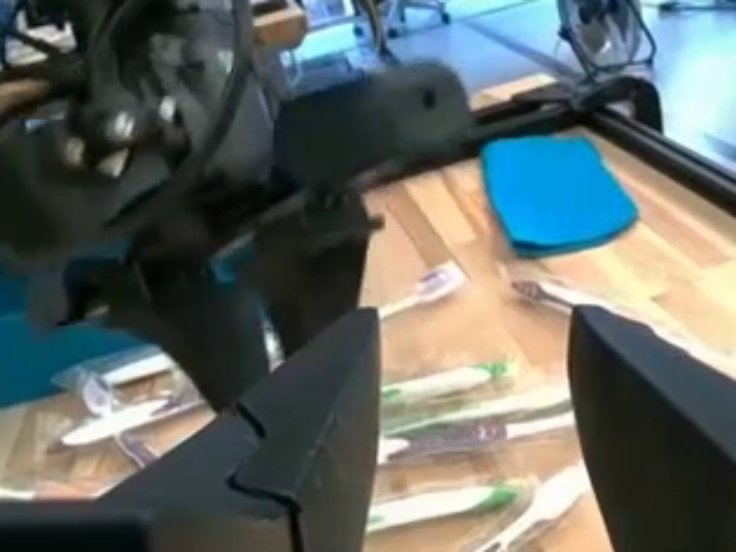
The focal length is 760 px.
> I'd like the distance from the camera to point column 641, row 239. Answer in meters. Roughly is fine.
I'd estimate 0.51 m.
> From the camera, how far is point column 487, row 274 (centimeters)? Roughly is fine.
Roughly 52 cm.
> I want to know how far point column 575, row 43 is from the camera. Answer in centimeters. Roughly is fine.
That's 322 cm.
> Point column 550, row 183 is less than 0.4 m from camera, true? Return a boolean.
false
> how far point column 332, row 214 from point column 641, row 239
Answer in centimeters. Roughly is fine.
My estimate is 33 cm.
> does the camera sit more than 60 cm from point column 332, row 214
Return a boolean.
false
